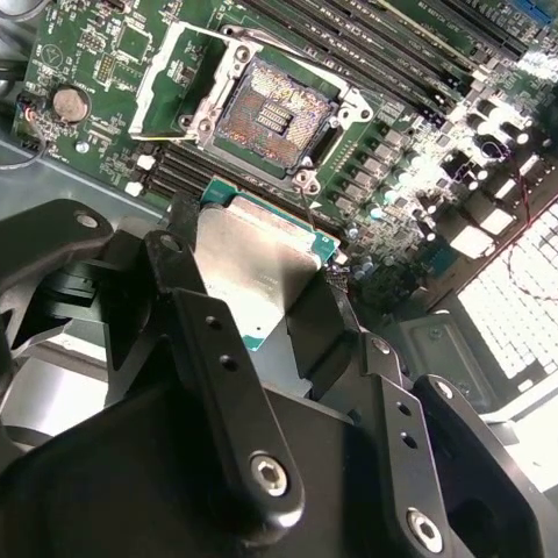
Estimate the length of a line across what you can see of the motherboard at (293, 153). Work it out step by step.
Physical size: about 29.3 cm
Edges: (48, 153), (513, 153)
Size in pixels = 513 - 48 = 465 px
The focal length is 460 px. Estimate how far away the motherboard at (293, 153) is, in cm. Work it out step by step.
Depth = focal length * physical size / size in pixels = 460 * 29.3 / 465 = 29.0 cm
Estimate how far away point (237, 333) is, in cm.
8.9
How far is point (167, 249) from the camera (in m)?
0.111
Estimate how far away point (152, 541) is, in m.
0.057
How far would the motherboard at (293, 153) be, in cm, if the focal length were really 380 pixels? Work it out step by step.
Depth = focal length * physical size / size in pixels = 380 * 29.3 / 465 = 23.9 cm
